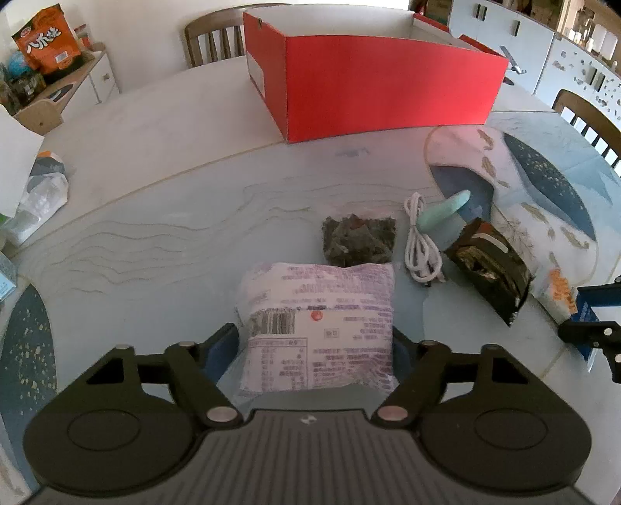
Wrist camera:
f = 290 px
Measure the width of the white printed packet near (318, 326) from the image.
approximately 6.6 cm
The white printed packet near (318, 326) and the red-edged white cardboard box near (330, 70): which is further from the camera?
the red-edged white cardboard box
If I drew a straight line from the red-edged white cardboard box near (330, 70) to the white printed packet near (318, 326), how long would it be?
approximately 20.3 cm
